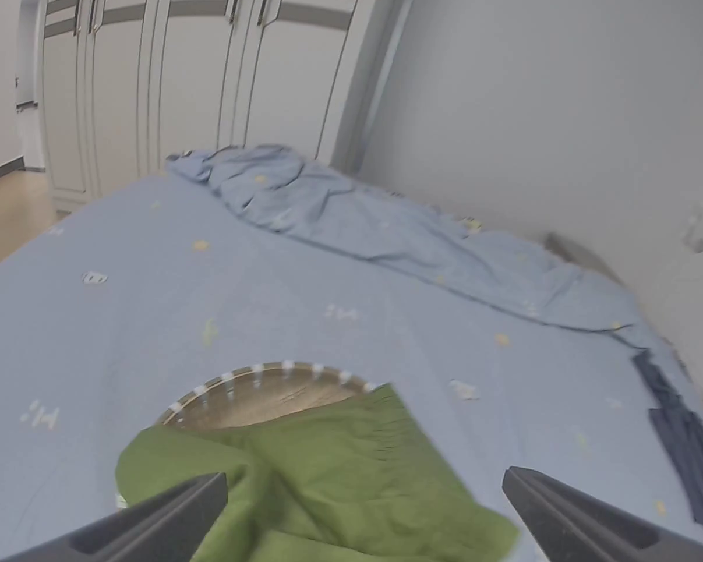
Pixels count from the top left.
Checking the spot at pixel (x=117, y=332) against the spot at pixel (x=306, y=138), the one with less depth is the spot at pixel (x=117, y=332).
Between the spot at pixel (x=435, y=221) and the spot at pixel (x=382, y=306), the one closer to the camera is the spot at pixel (x=382, y=306).
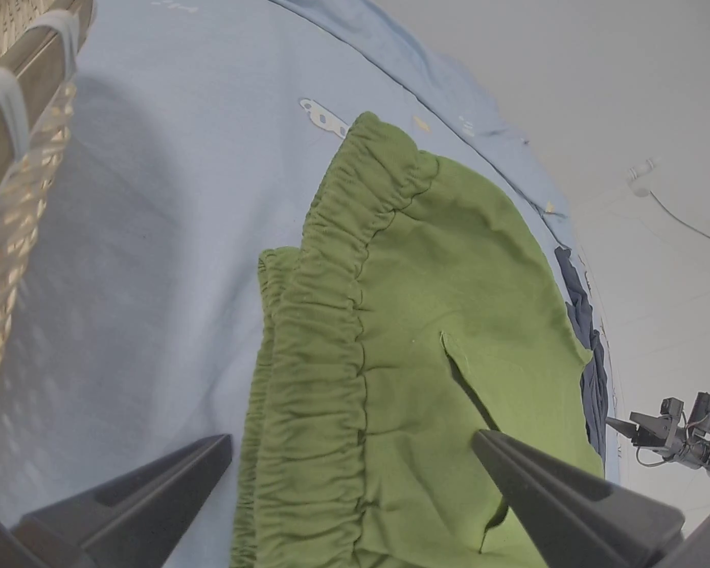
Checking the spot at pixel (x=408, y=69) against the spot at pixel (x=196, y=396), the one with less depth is the spot at pixel (x=196, y=396).
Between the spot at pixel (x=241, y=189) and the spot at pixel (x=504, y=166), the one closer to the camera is the spot at pixel (x=241, y=189).
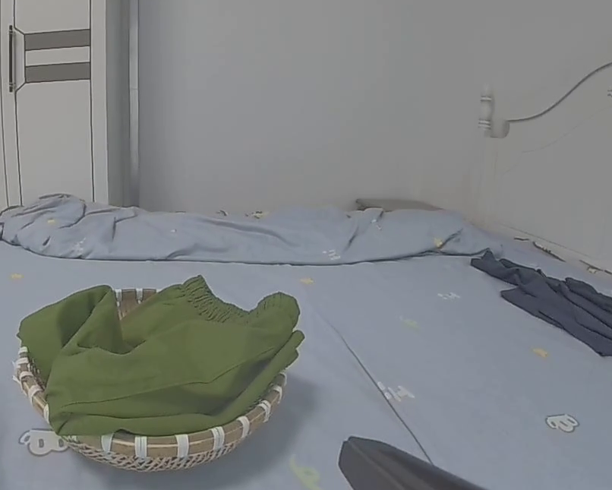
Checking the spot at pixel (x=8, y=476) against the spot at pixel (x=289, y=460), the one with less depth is the spot at pixel (x=8, y=476).
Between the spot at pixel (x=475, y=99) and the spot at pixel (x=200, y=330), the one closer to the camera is the spot at pixel (x=200, y=330).
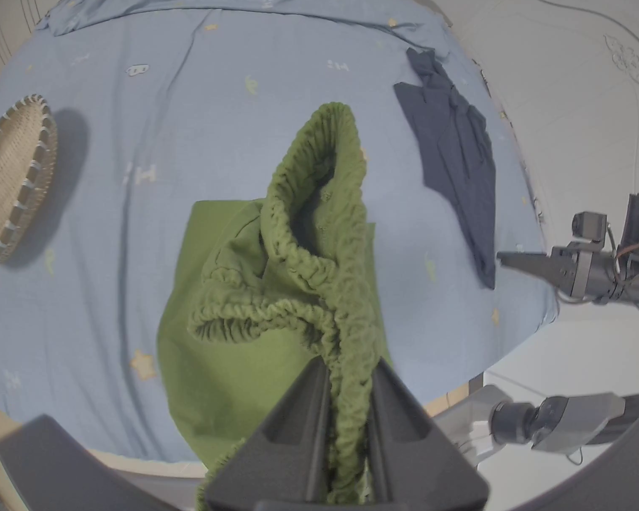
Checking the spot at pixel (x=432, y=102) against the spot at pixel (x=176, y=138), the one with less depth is the spot at pixel (x=176, y=138).
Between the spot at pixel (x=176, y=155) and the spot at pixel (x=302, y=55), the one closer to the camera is the spot at pixel (x=176, y=155).
